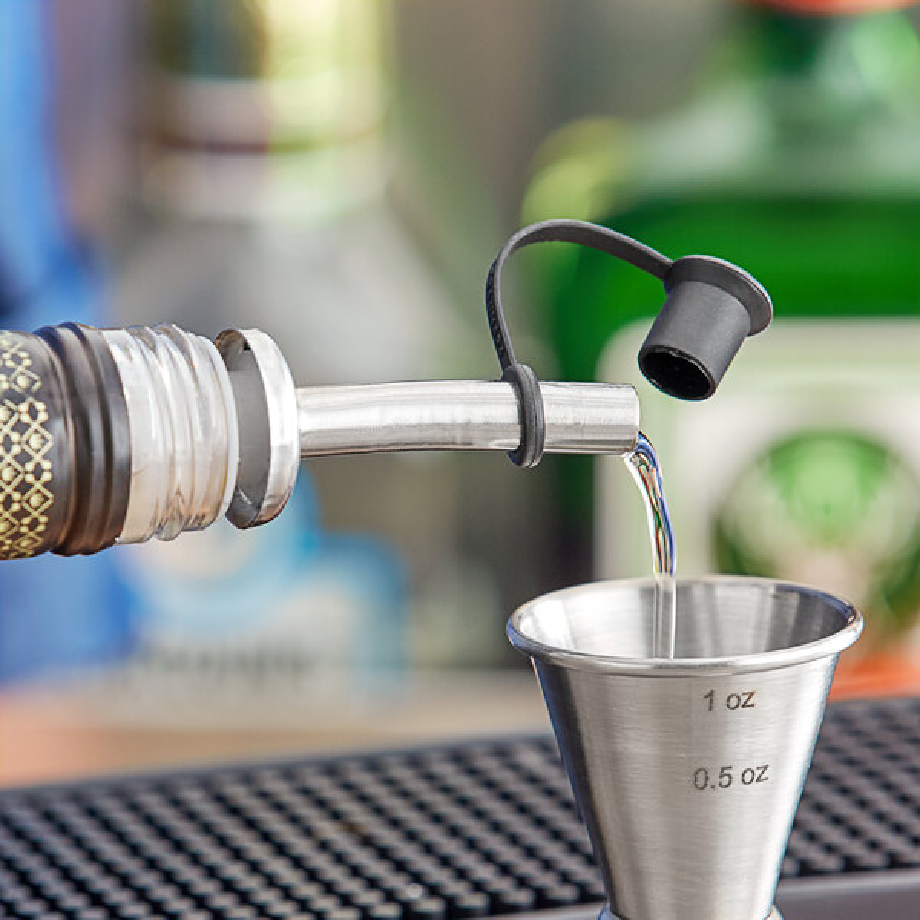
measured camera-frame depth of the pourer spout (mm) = 326
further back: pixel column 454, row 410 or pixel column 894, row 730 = pixel column 894, row 730
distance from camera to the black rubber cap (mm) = 334
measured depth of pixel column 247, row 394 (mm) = 318
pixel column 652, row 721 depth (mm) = 333
